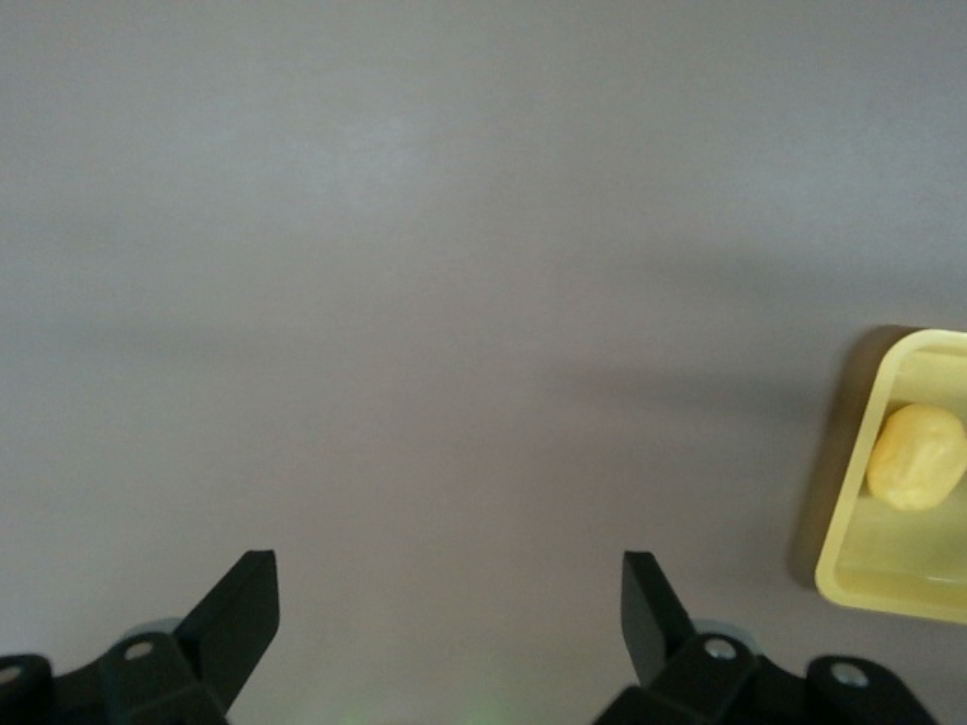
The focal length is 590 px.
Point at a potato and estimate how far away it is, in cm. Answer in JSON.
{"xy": [917, 453], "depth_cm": 46.9}
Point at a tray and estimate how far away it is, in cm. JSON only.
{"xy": [892, 582], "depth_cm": 54.0}
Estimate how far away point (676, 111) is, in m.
0.459
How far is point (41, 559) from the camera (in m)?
0.634
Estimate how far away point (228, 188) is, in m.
0.509
